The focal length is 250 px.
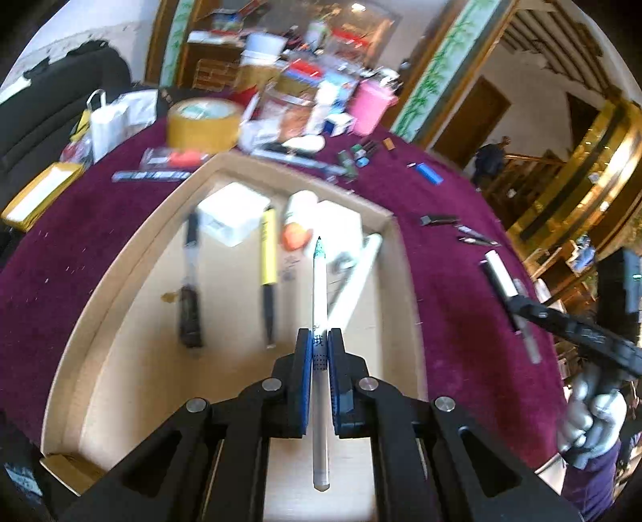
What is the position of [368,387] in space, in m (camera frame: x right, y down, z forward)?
(0.015, 0.037, 0.071)

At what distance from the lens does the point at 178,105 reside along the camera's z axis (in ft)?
0.824

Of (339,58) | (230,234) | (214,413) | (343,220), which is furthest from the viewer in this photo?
(339,58)

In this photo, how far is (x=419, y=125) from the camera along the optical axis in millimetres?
1251

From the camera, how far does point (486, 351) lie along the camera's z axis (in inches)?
10.17

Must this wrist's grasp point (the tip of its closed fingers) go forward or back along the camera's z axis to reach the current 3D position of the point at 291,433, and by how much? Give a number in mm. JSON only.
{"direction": "back", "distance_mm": 72}

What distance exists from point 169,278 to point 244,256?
0.217ft

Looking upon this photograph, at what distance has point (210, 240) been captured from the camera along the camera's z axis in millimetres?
197

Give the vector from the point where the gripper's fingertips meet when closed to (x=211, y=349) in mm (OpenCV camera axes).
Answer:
(-71, 17, 15)

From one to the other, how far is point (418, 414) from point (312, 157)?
362 mm

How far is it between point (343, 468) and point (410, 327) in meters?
0.116

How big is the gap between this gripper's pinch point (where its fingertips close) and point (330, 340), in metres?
0.027

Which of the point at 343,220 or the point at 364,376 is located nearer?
the point at 364,376

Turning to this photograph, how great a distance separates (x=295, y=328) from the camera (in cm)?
17.9

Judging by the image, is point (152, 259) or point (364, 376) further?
point (152, 259)

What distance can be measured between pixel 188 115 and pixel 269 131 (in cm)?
12.5

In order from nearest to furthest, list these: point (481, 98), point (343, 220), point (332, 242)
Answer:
point (332, 242)
point (343, 220)
point (481, 98)

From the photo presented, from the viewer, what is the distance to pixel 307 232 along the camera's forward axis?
219mm

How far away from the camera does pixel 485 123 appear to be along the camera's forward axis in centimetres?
353.1

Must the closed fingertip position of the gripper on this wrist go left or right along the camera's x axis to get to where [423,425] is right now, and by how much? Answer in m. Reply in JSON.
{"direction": "right", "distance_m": 0.031}

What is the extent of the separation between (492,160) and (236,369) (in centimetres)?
356.4

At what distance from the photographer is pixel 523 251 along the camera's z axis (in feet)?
5.638

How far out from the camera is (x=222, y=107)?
0.284 metres

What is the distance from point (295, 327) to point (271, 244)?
0.246ft

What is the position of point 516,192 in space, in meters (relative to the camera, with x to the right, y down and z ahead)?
(2.938, -1.161, 2.674)

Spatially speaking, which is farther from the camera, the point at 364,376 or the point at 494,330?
the point at 494,330

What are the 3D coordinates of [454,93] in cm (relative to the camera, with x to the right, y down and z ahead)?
(75.2, -98.8, 95.8)
